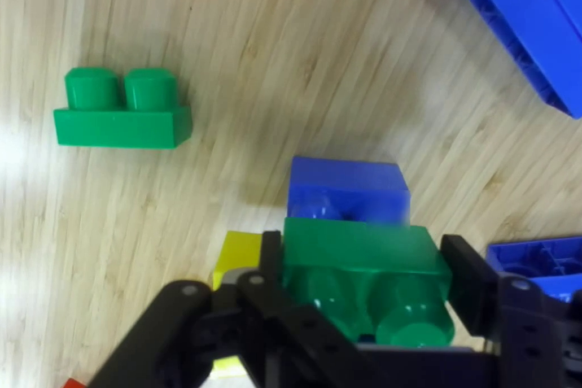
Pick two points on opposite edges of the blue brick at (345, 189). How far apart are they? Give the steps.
Physical size: about 6.1 cm
Edge pixels: (289, 186), (410, 194)
Apparent size = sqrt((410 - 289)^2 + (194 - 186)^2) = 121 px
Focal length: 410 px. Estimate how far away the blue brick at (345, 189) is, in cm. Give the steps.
Distance = focal length * physical size / apparent size = 410 * 6.1 / 121 = 20.7 cm
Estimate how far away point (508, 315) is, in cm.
10.1
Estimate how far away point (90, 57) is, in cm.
22.1
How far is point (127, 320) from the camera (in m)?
0.314
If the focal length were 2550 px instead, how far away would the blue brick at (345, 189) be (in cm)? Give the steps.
Distance = focal length * physical size / apparent size = 2550 * 6.1 / 121 = 128.6 cm
